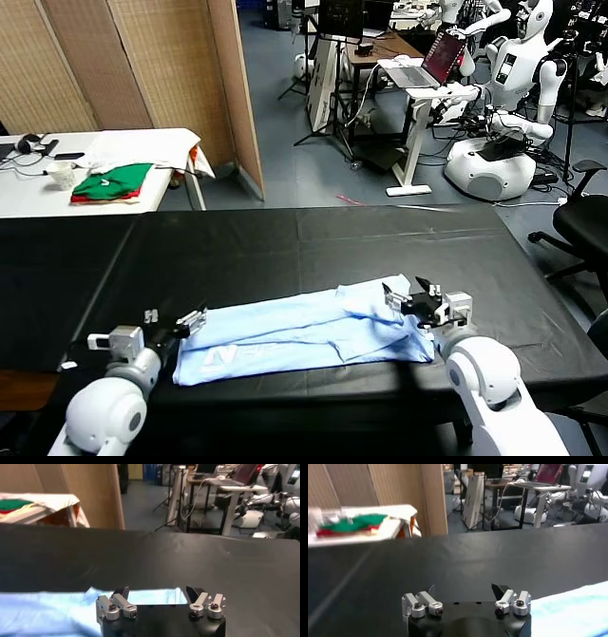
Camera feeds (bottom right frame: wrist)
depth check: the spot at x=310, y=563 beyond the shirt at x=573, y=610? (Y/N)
Y
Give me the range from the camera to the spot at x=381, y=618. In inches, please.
About 11.1in
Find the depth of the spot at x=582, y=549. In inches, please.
About 18.0in
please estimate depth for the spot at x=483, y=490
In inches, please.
About 84.9in
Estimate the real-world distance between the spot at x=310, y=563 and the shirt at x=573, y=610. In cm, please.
About 65.9cm
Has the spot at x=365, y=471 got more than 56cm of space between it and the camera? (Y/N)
Y
